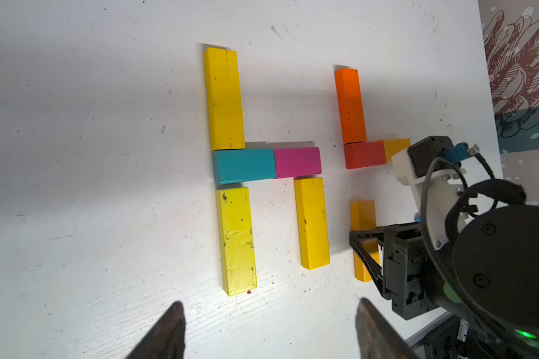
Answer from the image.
The gripper, to aim squarely at the orange block at 349,105, must move in the image up.
The distance separating the red block at 363,155 from the fingertips is 259 millimeters.
Looking down the gripper's axis, the fingertips are behind the orange block at 349,105 by 249 millimeters.
To bring the tool in line with the orange block at 349,105, nudge it right.
